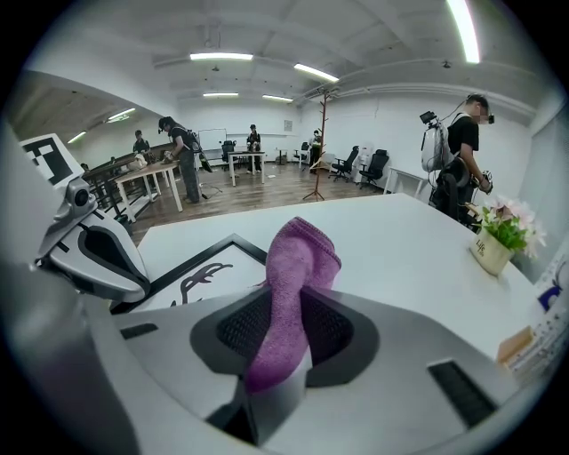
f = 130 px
[request] So how far away from us is pixel column 384, row 155 in this picture? I need it in centimetres.
[reply] 306
[request] what is distance of the purple cloth at column 297, row 253 to the camera
I need it in centimetres.
[reply] 12
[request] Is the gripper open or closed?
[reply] Closed on a purple item
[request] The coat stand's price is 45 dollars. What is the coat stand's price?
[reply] 45 dollars
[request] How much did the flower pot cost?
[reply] Can't tell from the photo
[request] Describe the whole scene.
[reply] A gripper holds a soft purple item above a white table, with a dark-framed picture and a pot of pink and white flowers also on it. Behind it is a large white room with a wooden floor, ceiling lights, tables and black office chairs. Several people are standing around the room, including one on the right wearing a backpack.
[request] Which has the larger depth value, pixel column 366, row 147 or pixel column 318, row 283?
[reply] pixel column 366, row 147
